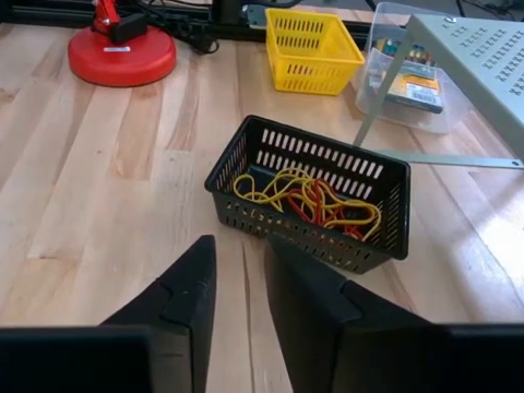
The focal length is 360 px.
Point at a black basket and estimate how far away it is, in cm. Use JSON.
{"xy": [270, 146], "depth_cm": 35.1}
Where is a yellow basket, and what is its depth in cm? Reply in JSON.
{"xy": [316, 58], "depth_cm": 44.5}
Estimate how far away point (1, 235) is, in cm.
29.2
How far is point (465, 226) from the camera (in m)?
0.342
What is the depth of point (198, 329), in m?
0.064
